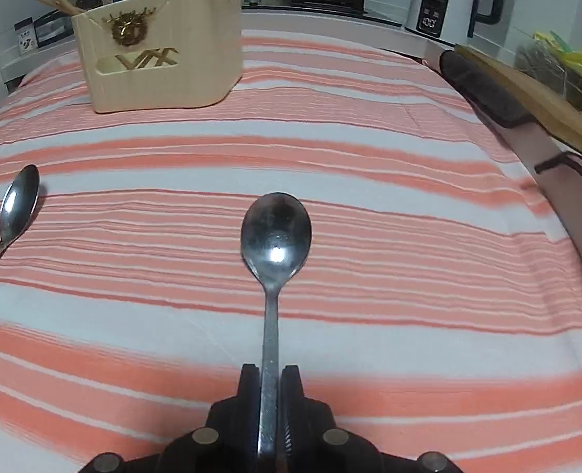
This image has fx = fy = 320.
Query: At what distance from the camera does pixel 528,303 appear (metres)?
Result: Estimated at 0.156 m.
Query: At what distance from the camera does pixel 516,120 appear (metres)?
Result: Estimated at 0.263 m.
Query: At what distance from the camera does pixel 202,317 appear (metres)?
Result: Estimated at 0.140 m.
